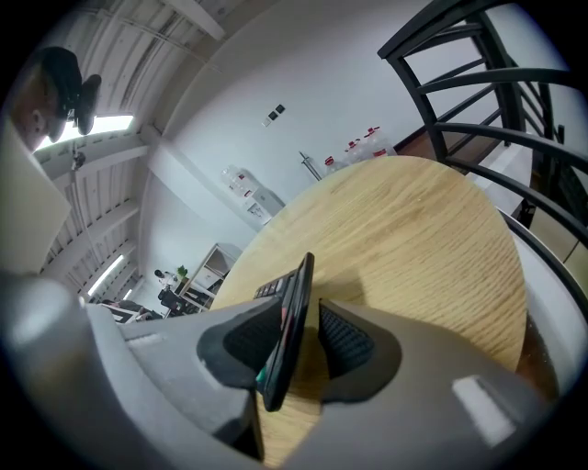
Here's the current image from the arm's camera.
Tell me the distance from the camera to the surface at (366, 118).
approximately 128 centimetres
Depth-wise, the surface at (233, 245) or the surface at (381, 126): which comes first?
the surface at (381, 126)
quick check: the surface at (197, 206) or the surface at (282, 115) closer to cam?
the surface at (282, 115)
What's the camera depth reading for the surface at (216, 288)?
approximately 296 centimetres
Estimate the distance between the camera and the surface at (375, 155).
approximately 138 centimetres
